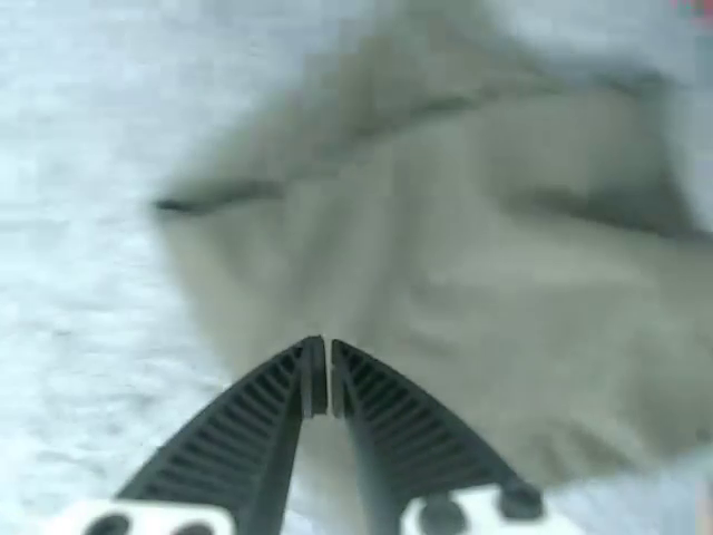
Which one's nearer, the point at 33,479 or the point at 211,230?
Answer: point at 211,230
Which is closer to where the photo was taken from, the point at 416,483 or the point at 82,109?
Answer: point at 416,483
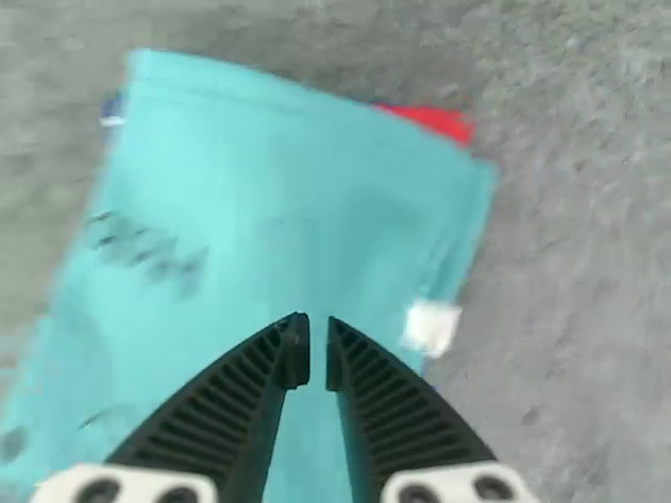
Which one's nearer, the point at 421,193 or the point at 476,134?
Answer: point at 421,193
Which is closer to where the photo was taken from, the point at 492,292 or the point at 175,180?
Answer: point at 175,180
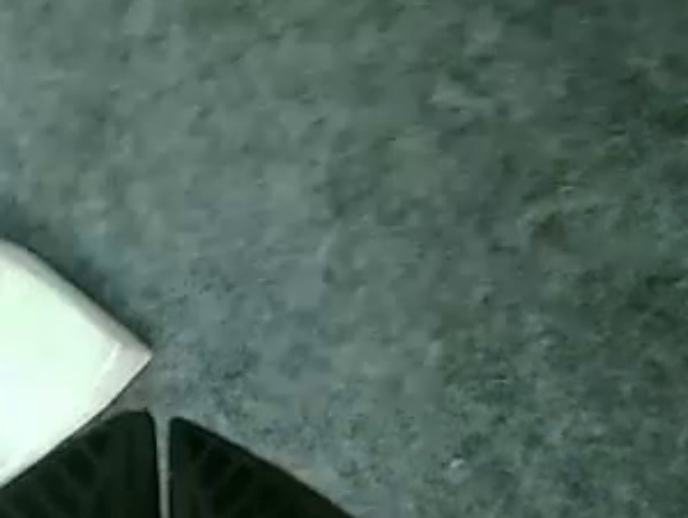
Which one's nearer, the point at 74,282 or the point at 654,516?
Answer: point at 74,282
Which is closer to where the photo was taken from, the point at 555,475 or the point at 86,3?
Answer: point at 86,3
